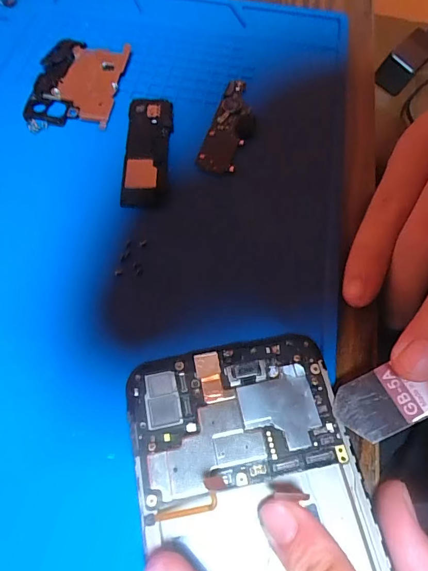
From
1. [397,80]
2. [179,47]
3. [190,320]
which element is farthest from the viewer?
[397,80]

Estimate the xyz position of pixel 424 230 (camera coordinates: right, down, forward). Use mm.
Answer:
(76, -20, 138)

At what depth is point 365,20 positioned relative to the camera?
9.49 inches

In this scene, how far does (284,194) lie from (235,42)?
0.368ft

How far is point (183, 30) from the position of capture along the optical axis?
0.751 feet

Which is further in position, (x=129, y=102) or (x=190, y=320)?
(x=129, y=102)

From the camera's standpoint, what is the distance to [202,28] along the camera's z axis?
22.8 cm

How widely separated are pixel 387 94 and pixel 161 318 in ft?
2.265

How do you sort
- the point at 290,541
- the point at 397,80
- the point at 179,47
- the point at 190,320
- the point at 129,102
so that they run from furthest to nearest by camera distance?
the point at 397,80 > the point at 179,47 > the point at 129,102 > the point at 190,320 > the point at 290,541

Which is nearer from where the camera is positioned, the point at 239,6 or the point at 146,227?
the point at 146,227

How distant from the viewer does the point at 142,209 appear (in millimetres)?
172

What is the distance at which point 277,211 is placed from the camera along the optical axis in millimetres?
182

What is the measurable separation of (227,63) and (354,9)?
9.7 centimetres

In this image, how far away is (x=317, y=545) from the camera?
10.5cm

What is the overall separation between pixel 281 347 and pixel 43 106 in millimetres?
170

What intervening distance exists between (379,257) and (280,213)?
5.1 centimetres

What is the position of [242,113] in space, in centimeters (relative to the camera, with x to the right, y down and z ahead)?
(1.5, -8.9, 19.9)

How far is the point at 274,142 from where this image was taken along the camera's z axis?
198 mm

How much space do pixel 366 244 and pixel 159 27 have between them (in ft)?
0.614

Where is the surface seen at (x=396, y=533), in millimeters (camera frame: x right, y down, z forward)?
(55, 75, 116)

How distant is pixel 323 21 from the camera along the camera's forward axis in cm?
23.5

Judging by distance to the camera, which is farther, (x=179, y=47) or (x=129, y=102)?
(x=179, y=47)

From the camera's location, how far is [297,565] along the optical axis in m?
0.105
